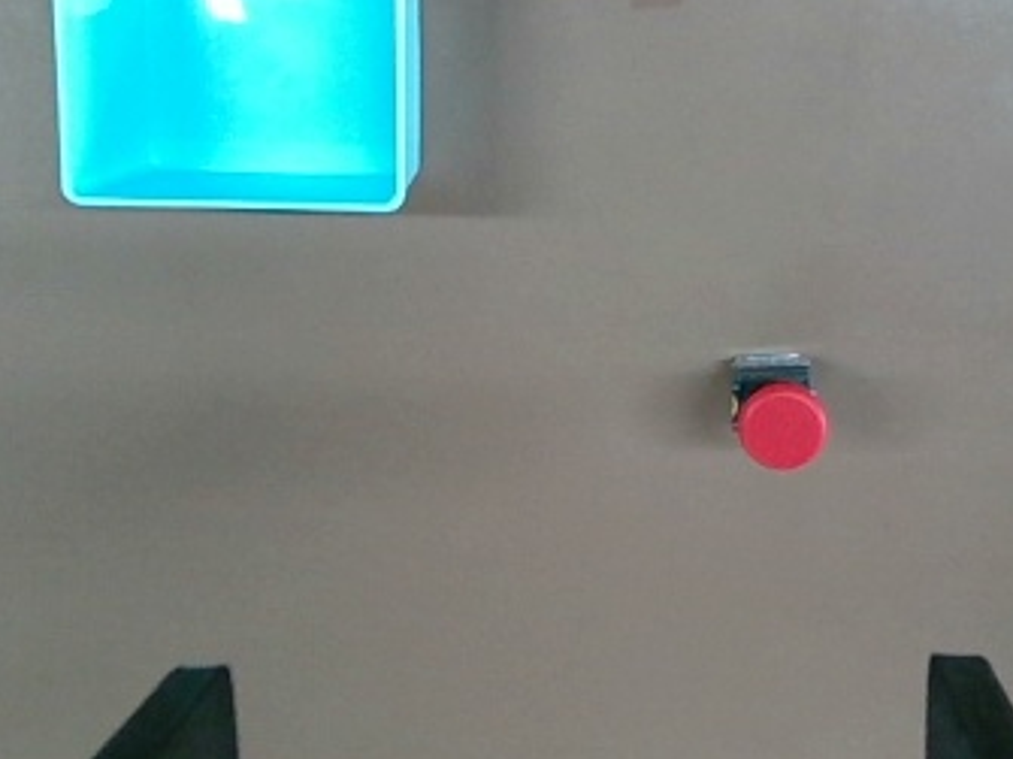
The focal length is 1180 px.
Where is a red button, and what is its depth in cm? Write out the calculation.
Location: (784, 415)
Endpoints: (739, 426), (827, 426)
Size in the image = 827 - 739 = 88 px
True size ~ 3.8 cm
Distance from the camera = focal length * true size / size in the image = 1180 * 3.8 / 88 = 51.0 cm
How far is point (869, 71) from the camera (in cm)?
56.2
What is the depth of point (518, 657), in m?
0.601
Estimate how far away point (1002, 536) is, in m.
0.597
